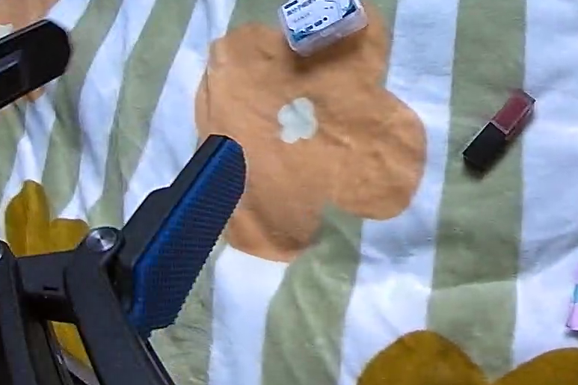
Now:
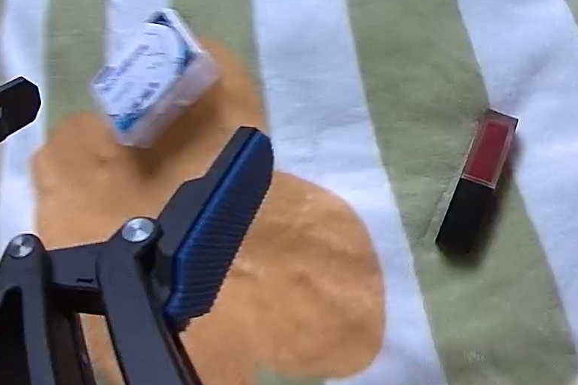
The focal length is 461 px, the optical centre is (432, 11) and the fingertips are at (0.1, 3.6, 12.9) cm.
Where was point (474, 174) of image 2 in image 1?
[498, 123]
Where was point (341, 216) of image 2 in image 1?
[413, 125]
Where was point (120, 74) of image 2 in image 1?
[301, 6]
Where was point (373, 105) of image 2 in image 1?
[454, 69]
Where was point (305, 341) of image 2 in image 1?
[363, 190]
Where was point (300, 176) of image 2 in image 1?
[398, 96]
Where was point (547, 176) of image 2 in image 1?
[541, 140]
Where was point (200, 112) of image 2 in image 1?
[346, 44]
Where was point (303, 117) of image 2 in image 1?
[411, 64]
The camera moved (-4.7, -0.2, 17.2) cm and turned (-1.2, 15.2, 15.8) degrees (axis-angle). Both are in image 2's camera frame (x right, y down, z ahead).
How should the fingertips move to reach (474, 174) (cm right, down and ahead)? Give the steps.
Same point in image 1: (498, 123)
Lens distortion: small
With the camera's turn undone = (498, 123) rotated by (1.2, -15.2, -15.8) degrees = (403, 107)
Shift in x = 403 − 474 = -71 px
Pixels from centre = 403 − 432 = -29 px
Depth = (focal length × move right − pixels from centre × move ahead) ÷ shift = (461 × (-4.7) − (-29) × 17.2) ÷ (-71) = (-2166.7 − (-498.8)) ÷ (-71) = -1667.9 ÷ (-71) = 23.5 cm
Right of the camera ≈ 2.3 cm
Down from the camera ≈ 8.7 cm
From the fingertips = (right, down, depth) − fingertips = (2.3, 8.7, 23.5) − (0.1, 3.6, 12.9) = (2.2, 5.1, 10.6) cm
Between the fingers? no
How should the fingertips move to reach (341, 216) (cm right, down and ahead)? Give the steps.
Same point in image 1: (413, 125)
Lens distortion: too large to triangulate
Depth ≈ 24.1 cm
Right of the camera ≈ -5.2 cm
Down from the camera ≈ 11.7 cm
From the fingertips = (right, down, depth) − fingertips = (-5.2, 11.7, 24.1) − (0.1, 3.6, 12.9) = (-5.3, 8.1, 11.2) cm
Between the fingers? no
